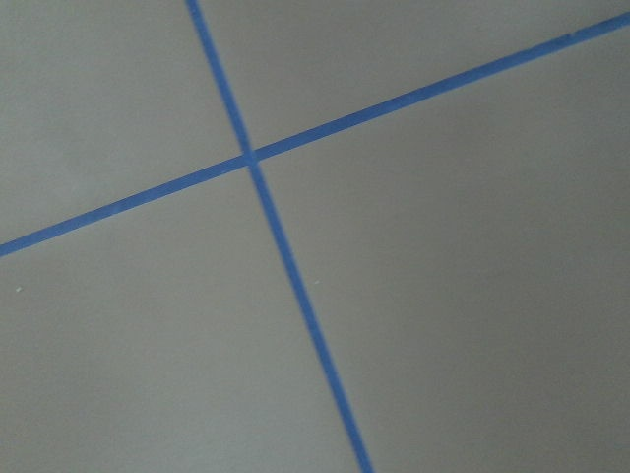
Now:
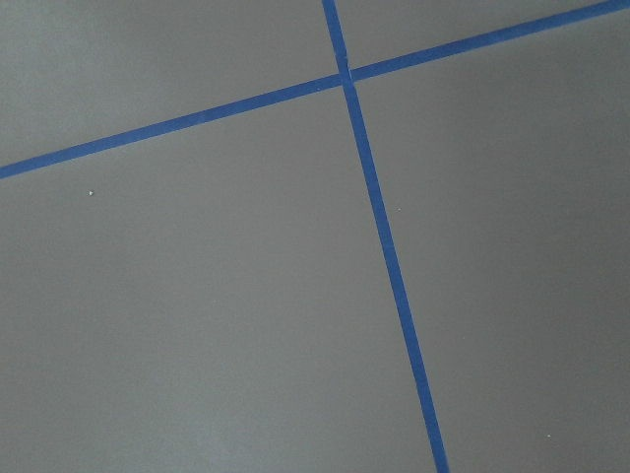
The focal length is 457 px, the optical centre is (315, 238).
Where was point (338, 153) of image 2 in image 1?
[249, 232]
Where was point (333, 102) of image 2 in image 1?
[240, 183]
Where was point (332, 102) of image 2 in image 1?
[239, 183]
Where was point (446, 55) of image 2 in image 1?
[344, 128]
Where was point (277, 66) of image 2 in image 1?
[183, 152]
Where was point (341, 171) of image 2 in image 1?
[254, 250]
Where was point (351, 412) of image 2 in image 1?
out of view
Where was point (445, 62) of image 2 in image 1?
[344, 134]
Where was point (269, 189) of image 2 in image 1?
[187, 272]
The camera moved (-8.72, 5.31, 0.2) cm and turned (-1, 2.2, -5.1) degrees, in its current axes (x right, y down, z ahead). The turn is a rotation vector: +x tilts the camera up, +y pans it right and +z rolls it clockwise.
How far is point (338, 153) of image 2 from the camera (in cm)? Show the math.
Same point in image 1: (249, 232)
Lens distortion: small
Without the rotation = (249, 232) rotated by (1, -2.2, 5.1) degrees = (232, 217)
Disparity in x = 232 - 338 = -106 px
Pixels from centre = 232 - 315 = -83 px
Depth = (focal length * move right - pixels from centre * move ahead) / disparity = (457 * (-8.72) - (-83) * 0.2) / (-106) = (-3985.04 - (-16.6)) / (-106) = -3968.44 / (-106) = 37.4 cm
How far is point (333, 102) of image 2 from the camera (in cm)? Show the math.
Same point in image 1: (240, 183)
Lens distortion: small
Without the rotation = (240, 183) rotated by (1, -2.2, 5.1) degrees = (227, 167)
Disparity in x = 227 - 333 = -106 px
Pixels from centre = 227 - 315 = -88 px
Depth = (focal length * move right - pixels from centre * move ahead) / disparity = (457 * (-8.72) - (-88) * 0.2) / (-106) = (-3985.04 - (-17.6)) / (-106) = -3967.44 / (-106) = 37.4 cm
